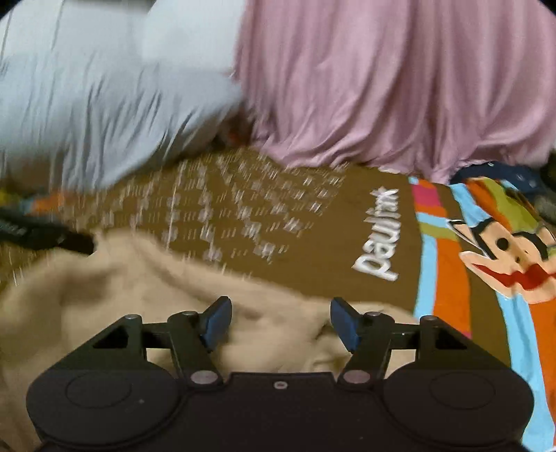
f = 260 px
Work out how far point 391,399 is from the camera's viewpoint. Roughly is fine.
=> 0.04 m
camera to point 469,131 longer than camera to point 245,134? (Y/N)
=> N
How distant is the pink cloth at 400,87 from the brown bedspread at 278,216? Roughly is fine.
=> 0.80 m
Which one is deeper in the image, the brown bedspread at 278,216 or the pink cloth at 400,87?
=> The pink cloth
